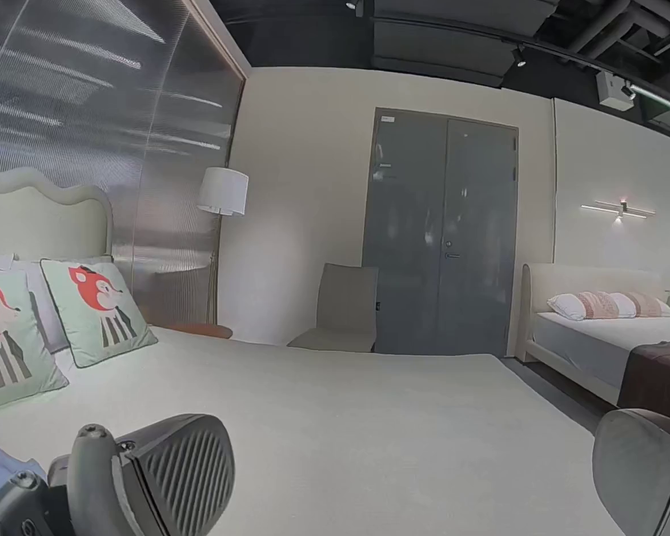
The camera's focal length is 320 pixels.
| farther from viewpoint the spot at pixel column 542, row 166 vs the spot at pixel column 654, row 358 | The spot at pixel column 542, row 166 |
| the spot at pixel column 166, row 200 distance to camera | 217 centimetres |
| lens-to-spot at pixel column 133, row 306 distance | 121 centimetres |
| the spot at pixel column 574, row 453 depth (from camera) | 50 centimetres |
| the spot at pixel column 389, row 126 depth estimate | 287 centimetres |
| measured depth of the spot at pixel column 453, row 44 | 224 centimetres |
| Euclidean distance the spot at pixel column 542, row 166 to the spot at pixel column 574, row 453 | 305 centimetres |
